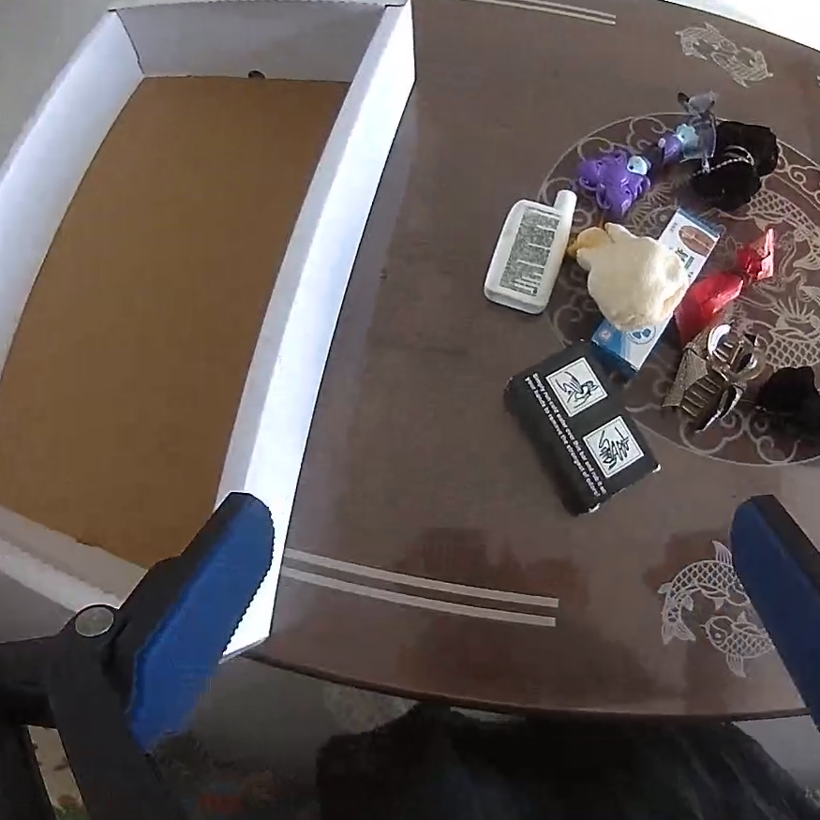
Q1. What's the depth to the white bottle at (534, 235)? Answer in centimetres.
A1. 43.6

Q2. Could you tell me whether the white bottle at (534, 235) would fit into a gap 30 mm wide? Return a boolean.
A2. false

